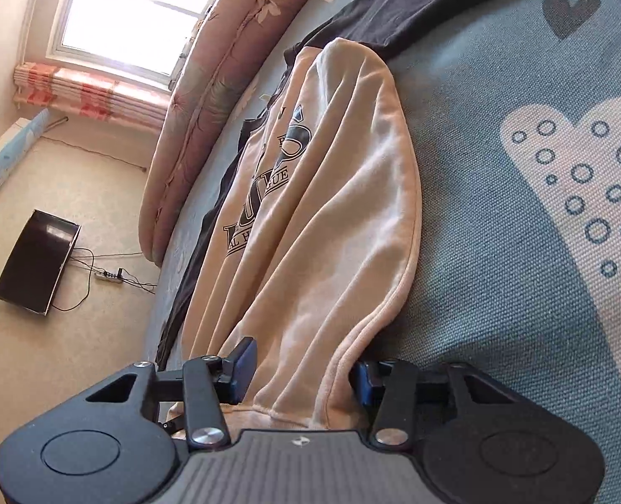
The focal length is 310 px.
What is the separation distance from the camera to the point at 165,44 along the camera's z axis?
199.0 cm

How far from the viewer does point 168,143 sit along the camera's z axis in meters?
1.027

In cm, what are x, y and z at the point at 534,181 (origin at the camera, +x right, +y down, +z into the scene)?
(8.5, -2.9, 9.4)

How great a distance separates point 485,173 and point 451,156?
23 mm

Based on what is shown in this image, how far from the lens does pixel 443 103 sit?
14.5 centimetres

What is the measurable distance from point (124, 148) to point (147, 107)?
1.588 ft

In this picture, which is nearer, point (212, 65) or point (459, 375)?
point (459, 375)

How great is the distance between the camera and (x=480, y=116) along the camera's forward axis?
0.402 feet

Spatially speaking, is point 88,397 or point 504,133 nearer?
point 88,397

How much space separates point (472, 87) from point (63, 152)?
304.8 cm

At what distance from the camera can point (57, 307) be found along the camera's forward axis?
1.456 metres

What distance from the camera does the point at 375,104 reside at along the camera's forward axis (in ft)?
0.575

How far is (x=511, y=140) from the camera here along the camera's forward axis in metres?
0.106

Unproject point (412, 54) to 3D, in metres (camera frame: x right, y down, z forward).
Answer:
(0.072, -0.140, 0.179)

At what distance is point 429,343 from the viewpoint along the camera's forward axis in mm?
115

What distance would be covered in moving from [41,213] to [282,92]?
220.0cm

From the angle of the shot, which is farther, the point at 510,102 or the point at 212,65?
the point at 212,65

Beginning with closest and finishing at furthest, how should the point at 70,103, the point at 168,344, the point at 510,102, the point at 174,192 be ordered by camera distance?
1. the point at 510,102
2. the point at 168,344
3. the point at 174,192
4. the point at 70,103

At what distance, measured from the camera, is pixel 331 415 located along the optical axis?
0.372 ft

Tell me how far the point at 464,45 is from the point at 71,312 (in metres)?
2.152

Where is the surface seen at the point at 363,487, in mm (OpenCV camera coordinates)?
(9, 39, 41)

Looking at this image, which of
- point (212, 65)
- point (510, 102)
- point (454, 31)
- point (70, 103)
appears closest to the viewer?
point (510, 102)
